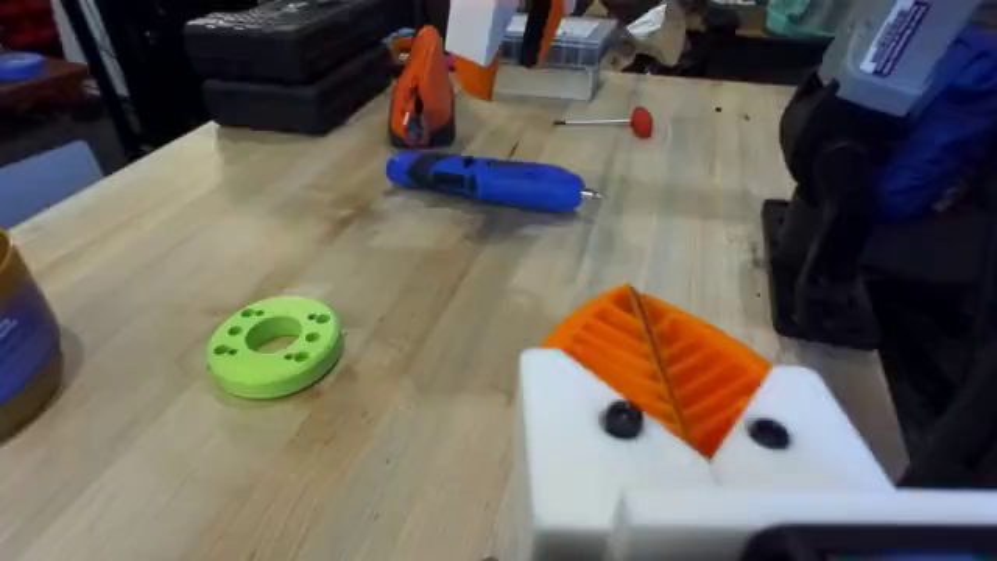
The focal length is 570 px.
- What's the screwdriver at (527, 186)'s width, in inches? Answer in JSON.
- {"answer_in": 1.6}
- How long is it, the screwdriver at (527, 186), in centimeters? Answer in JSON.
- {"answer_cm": 22.0}
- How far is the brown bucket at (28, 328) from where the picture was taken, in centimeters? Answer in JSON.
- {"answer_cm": 34.7}
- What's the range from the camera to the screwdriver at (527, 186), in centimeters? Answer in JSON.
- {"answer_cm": 53.8}
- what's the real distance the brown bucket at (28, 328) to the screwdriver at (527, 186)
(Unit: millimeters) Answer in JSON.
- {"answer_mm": 388}
